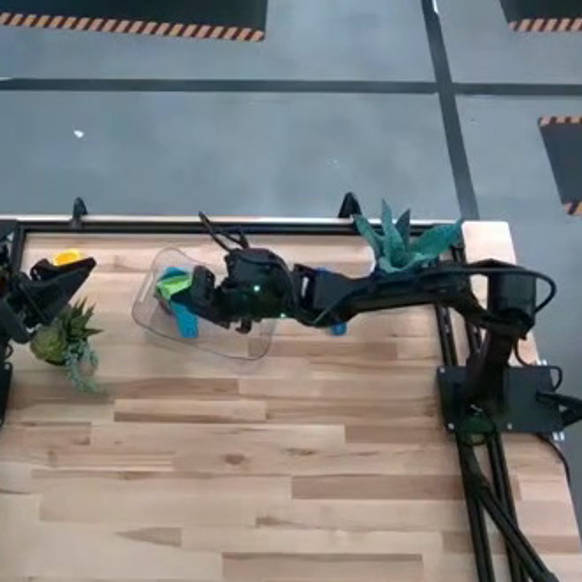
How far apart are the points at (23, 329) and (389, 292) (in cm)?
46.4
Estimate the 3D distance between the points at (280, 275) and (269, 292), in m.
0.03
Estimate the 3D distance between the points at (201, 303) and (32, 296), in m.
0.27
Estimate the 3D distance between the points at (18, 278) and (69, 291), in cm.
9.0
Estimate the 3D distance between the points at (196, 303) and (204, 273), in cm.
4.7
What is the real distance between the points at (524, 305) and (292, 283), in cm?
30.0
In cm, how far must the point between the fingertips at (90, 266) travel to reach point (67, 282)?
4.0
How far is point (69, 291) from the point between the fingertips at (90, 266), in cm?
4.4
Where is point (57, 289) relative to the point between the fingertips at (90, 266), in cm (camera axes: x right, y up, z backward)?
-3.4, -2.9, 2.7
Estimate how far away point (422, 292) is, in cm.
71.5
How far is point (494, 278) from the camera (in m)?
0.72
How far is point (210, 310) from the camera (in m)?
0.97
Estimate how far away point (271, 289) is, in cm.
80.2
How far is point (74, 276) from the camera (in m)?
0.67
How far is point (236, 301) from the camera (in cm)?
87.9
